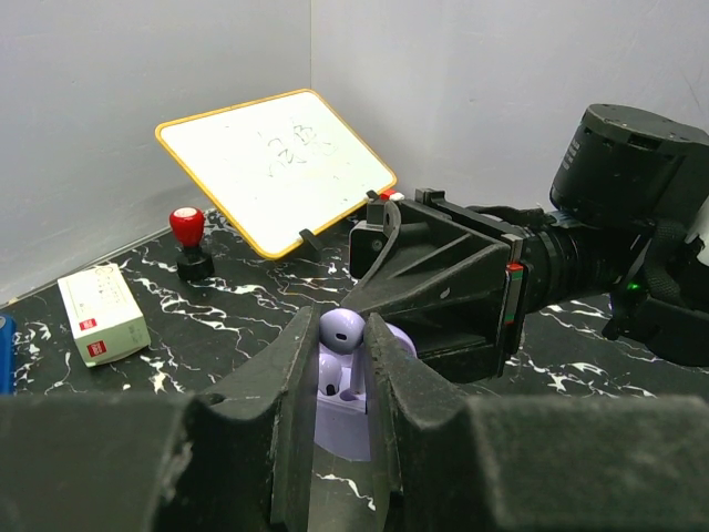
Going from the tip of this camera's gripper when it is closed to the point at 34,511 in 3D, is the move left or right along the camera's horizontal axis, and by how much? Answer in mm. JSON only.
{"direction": "left", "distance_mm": 19}

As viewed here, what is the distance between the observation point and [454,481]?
4.0 centimetres

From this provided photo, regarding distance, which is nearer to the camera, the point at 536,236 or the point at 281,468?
the point at 281,468

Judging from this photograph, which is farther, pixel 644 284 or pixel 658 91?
pixel 658 91

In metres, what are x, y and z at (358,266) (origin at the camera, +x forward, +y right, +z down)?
(0.324, 0.009, -0.002)

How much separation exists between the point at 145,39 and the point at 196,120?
0.348 feet

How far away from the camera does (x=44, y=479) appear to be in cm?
3.0

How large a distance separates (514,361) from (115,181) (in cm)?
50.4

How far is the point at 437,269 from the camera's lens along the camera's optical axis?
0.684 ft

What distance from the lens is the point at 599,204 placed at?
24.1 centimetres

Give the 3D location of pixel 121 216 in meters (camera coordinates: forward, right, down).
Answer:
(0.561, -0.293, -0.068)

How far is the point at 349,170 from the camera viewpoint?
0.63m

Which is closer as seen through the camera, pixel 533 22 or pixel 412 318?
pixel 412 318

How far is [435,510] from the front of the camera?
0.05 meters

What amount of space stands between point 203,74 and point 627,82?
0.53 metres

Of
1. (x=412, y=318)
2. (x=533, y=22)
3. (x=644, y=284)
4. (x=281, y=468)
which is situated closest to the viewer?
(x=281, y=468)

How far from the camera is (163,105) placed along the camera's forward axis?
1.831 ft

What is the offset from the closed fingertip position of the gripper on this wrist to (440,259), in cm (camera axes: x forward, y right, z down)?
(5.9, 4.7, -2.3)

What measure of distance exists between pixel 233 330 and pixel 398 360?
1.137 ft

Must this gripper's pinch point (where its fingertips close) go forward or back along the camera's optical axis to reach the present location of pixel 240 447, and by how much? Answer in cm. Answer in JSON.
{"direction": "back", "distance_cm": 10.3}

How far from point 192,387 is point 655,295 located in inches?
13.19

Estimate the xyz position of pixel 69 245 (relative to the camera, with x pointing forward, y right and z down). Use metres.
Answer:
(0.516, -0.332, -0.028)

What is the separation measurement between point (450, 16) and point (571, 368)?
469mm

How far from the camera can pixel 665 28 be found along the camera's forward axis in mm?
456

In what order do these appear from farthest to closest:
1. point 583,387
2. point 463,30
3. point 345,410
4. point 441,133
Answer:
point 441,133, point 463,30, point 583,387, point 345,410

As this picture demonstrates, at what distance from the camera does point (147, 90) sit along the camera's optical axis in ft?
1.75

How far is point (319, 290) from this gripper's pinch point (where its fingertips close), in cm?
33.1
